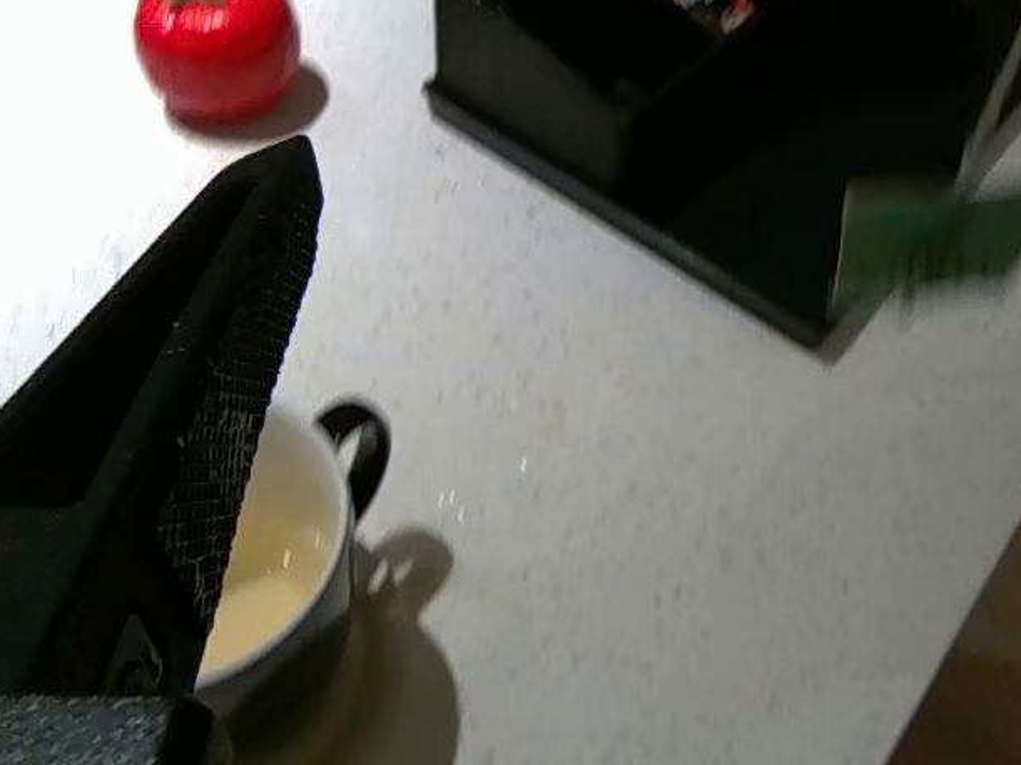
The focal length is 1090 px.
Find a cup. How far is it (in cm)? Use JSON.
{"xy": [279, 632], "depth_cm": 28.3}
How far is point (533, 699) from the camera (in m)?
0.37
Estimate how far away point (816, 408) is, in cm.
46.6
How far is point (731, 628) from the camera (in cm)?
39.7
